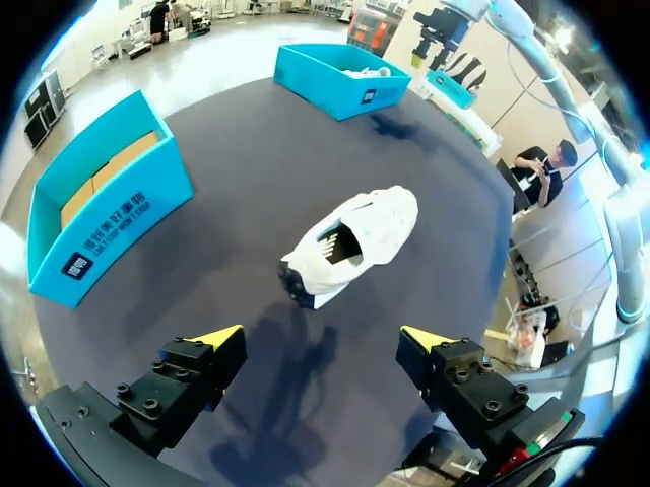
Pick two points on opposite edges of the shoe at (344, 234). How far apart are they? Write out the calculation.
Physical span ≈ 8.6 cm
Endpoints: (330, 213), (367, 268)
Span in pixels = √((367 - 330)² + (268 - 213)²) = 66 px
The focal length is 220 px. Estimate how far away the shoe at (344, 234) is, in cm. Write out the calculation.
Depth = focal length · physical span / span in pixels = 220 · 8.6 / 66 = 28.7 cm
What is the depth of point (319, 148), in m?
0.449
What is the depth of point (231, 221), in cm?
33.7
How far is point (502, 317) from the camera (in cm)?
137.2
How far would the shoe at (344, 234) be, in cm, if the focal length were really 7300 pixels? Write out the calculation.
Depth = focal length · physical span / span in pixels = 7300 · 8.6 / 66 = 951.2 cm
